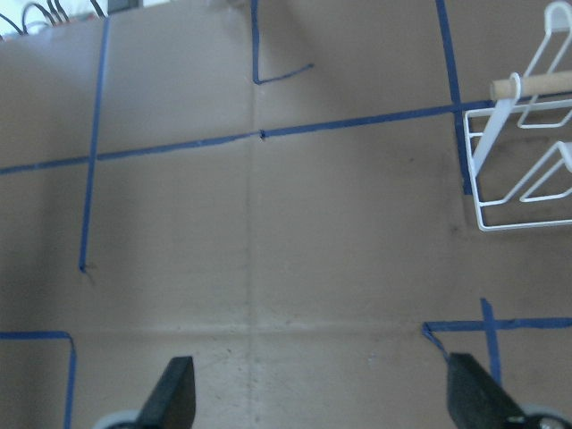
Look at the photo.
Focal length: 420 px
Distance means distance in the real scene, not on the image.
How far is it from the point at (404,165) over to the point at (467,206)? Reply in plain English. Roughly 8.1 cm in a straight line.
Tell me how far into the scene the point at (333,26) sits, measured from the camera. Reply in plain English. Looks like 54.0 cm.
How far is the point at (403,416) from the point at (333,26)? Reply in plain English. Around 46.6 cm, point to point.
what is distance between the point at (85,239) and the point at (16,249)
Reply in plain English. I get 11.6 cm.
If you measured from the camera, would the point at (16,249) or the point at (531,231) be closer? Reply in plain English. The point at (531,231) is the nearer one.
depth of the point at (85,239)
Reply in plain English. The camera is 56.0 cm from the point at (85,239).
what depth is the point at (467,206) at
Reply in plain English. Roughly 44.4 cm from the viewpoint.
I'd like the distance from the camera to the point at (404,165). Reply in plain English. It's about 47.3 cm away.
